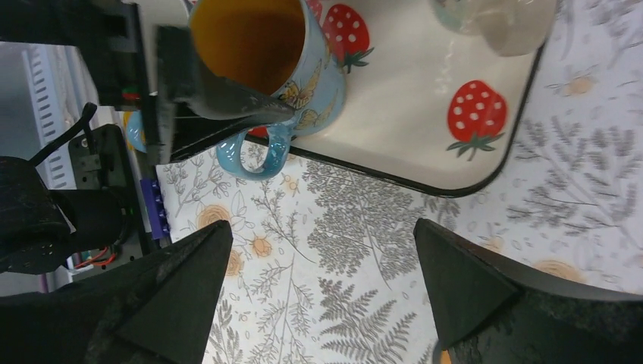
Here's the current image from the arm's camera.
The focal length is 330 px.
Q1. Quick check: how far is the spot at (x=61, y=152) from the spot at (x=45, y=243)? [cm]
A1. 17.7 cm

Q2. The spot at (x=269, y=266) from the tray at (x=424, y=114), distance? [cm]
Write "N/A" for anything that's not in the picture.
A2. 19.9 cm

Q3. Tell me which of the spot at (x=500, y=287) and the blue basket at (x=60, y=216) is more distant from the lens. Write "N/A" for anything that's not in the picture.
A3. N/A

